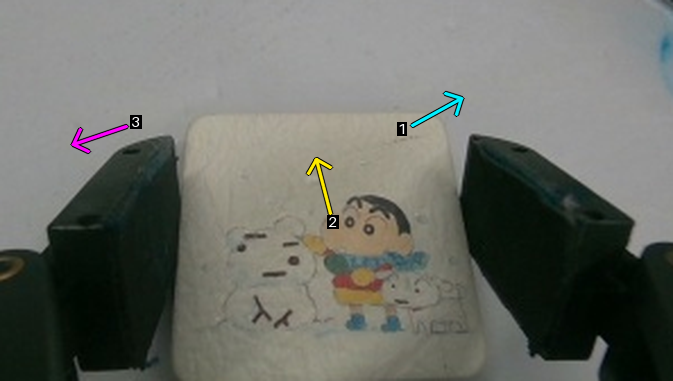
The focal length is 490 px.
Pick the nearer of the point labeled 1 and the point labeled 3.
The point labeled 3 is closer.
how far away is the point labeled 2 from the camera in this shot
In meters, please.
0.098 m, roughly.
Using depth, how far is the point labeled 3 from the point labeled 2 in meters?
Straight line: 0.062 m.
